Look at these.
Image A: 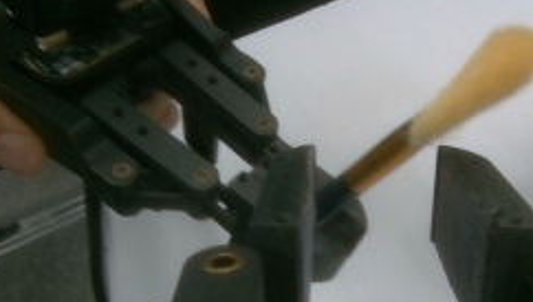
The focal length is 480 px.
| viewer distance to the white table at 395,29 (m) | 0.428 |
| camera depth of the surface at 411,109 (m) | 0.348 |
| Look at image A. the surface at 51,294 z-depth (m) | 1.225 |
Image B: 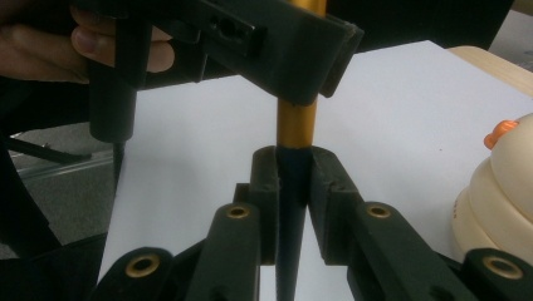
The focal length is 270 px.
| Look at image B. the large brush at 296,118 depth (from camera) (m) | 0.081 |
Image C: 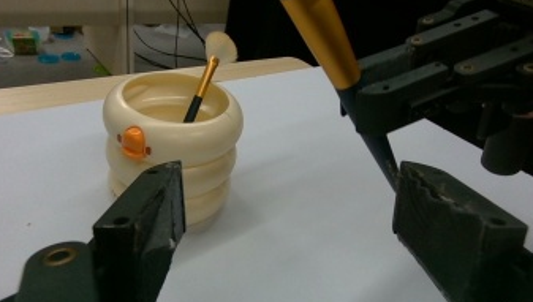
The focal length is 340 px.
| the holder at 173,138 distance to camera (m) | 0.223 |
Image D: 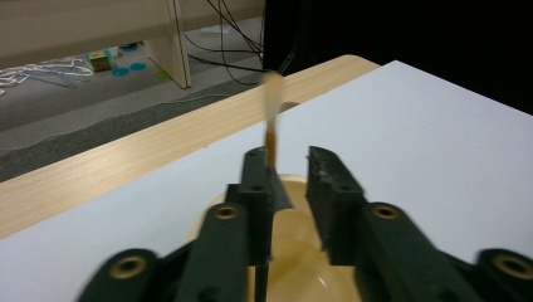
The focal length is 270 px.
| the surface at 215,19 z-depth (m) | 1.516 |
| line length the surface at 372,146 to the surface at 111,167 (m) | 0.302 |
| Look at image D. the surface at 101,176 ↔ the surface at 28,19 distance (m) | 1.208 |
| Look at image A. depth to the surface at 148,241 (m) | 0.330 |
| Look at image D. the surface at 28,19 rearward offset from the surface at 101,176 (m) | 0.768 |
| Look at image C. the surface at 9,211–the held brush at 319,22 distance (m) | 0.274 |
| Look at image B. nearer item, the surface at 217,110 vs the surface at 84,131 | surface at 217,110 |
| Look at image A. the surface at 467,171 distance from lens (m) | 0.085 |
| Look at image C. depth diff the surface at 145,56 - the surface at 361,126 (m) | 1.915 |
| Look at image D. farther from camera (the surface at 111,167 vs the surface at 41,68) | surface at 41,68 |
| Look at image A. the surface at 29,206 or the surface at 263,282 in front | surface at 263,282 |
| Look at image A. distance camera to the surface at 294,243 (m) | 0.073 |
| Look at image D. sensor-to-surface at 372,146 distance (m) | 0.320 |
